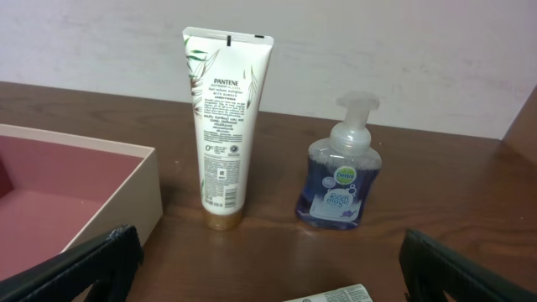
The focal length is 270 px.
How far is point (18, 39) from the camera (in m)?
0.555
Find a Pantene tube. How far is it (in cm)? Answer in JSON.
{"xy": [228, 55], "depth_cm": 22.9}
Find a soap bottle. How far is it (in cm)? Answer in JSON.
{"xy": [344, 160], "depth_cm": 28.1}
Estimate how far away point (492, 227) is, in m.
0.370
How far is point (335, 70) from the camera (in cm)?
55.5
